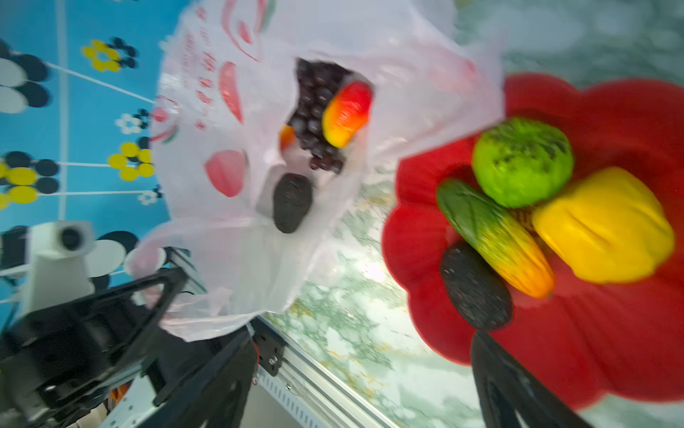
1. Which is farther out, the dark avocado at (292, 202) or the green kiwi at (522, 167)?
The dark avocado, by depth.
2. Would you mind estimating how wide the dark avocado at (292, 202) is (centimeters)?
About 5.4 centimeters.
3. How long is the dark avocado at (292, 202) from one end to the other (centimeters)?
Roughly 8.1 centimeters at its longest.
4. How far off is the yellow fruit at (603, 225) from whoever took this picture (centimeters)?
I'd estimate 15.7 centimeters.
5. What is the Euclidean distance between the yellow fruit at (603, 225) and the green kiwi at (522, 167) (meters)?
Roughly 0.060 meters in a straight line.
